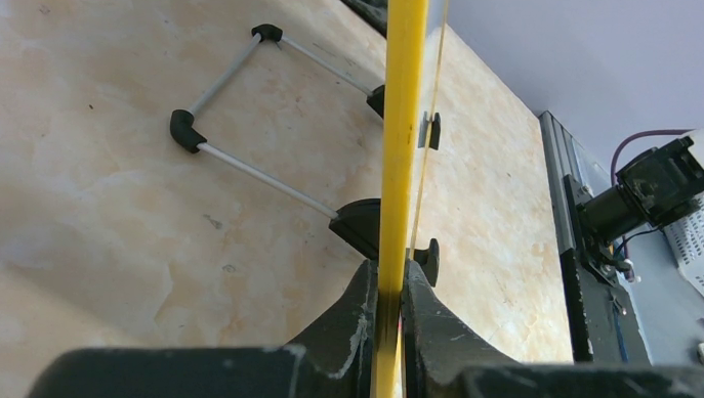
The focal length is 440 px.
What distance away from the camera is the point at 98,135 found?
21.5cm

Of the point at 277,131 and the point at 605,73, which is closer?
the point at 277,131

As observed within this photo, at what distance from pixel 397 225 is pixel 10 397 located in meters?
0.137

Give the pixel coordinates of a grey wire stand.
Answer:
[224,77]

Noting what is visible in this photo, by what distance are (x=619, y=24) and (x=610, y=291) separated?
47.4 centimetres

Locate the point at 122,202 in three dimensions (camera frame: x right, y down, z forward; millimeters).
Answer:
(-101, 2, 203)

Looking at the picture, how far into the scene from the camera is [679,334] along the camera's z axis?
0.580 metres

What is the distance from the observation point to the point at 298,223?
26.0cm

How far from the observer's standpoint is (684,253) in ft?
2.550

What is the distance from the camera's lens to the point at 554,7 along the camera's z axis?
2.360ft

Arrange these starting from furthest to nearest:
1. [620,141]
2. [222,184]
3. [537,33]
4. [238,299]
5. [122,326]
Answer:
[620,141], [537,33], [222,184], [238,299], [122,326]

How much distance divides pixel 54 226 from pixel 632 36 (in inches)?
33.16

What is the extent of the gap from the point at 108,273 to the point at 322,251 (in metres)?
0.111

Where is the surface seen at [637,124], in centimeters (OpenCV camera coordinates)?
(53.8, -14.2, 79.0)

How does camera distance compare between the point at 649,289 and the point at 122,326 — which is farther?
the point at 649,289

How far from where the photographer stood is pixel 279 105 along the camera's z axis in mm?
313

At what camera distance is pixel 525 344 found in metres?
0.335

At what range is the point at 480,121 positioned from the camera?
1.819 feet
